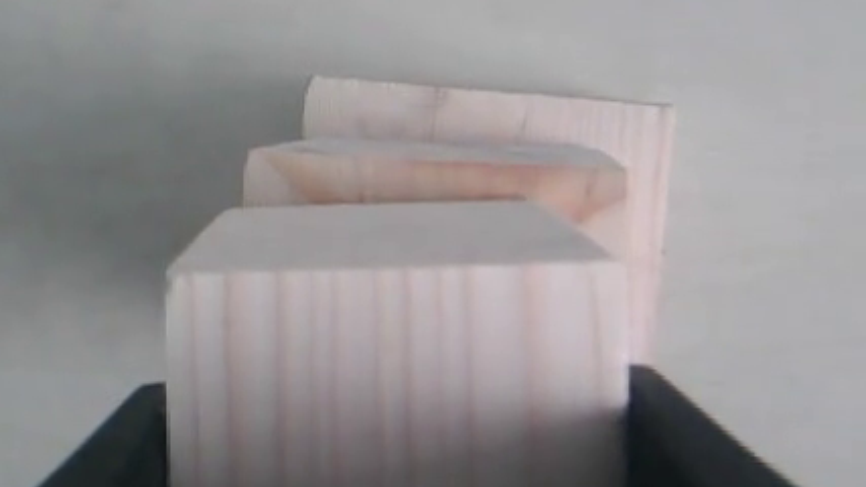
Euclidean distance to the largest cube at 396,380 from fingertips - 2.1 cm.
